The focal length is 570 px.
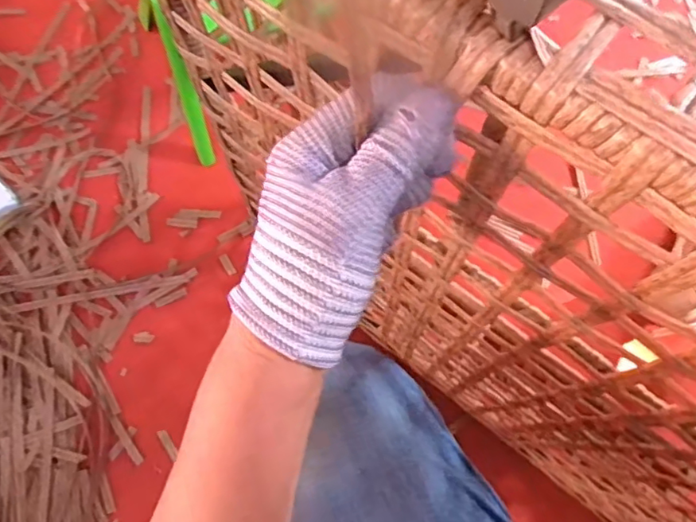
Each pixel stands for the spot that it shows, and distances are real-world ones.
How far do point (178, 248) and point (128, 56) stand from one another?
1.229 feet

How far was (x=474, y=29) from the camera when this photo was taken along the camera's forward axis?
20.2 cm

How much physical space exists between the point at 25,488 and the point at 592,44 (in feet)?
2.757

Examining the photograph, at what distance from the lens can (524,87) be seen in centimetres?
20.0

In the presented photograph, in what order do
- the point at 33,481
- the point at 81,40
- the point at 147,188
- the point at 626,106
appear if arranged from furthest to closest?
the point at 81,40
the point at 147,188
the point at 33,481
the point at 626,106

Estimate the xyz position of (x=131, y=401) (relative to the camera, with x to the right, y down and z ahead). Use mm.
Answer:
(-311, 202, 797)

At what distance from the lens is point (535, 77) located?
0.649 ft

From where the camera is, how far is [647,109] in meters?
0.187

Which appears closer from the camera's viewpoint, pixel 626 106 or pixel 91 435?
pixel 626 106

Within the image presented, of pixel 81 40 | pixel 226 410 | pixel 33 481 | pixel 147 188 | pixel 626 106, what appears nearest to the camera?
pixel 626 106

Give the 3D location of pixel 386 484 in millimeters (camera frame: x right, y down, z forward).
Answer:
(19, 113, 287)

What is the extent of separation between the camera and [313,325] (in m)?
0.219

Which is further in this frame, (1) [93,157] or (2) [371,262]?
(1) [93,157]

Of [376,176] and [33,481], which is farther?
[33,481]

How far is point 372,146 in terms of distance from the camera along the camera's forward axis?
219 millimetres

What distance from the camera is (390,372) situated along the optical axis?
0.326 meters

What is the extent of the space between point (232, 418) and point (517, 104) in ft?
0.508

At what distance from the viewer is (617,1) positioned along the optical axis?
202 millimetres

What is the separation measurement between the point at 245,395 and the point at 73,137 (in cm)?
87.8

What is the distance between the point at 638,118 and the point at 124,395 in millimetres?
778

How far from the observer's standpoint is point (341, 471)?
280mm

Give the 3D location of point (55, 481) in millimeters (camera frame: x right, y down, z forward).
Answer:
(-398, 299, 749)

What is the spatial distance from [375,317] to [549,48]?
0.553 m
